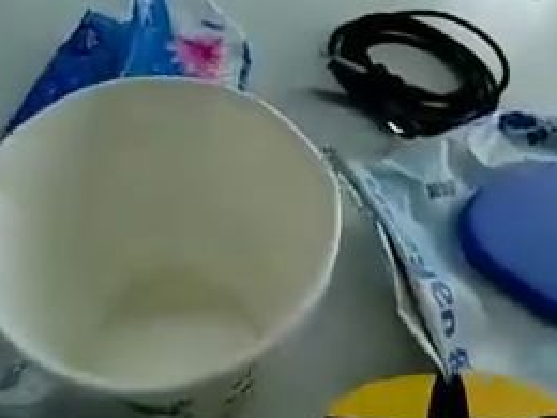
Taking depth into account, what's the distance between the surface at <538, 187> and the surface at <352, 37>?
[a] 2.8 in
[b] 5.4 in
[b]
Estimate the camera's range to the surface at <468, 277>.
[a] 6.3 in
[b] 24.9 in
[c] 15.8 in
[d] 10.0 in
[a]
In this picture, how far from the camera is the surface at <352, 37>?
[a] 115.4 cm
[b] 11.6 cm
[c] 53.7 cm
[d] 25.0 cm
[d]
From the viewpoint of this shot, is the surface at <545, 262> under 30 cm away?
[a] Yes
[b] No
[a]
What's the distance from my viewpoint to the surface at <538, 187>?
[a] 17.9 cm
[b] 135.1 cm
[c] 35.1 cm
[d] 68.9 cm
[a]
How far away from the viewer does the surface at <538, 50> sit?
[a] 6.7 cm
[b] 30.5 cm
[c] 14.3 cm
[b]
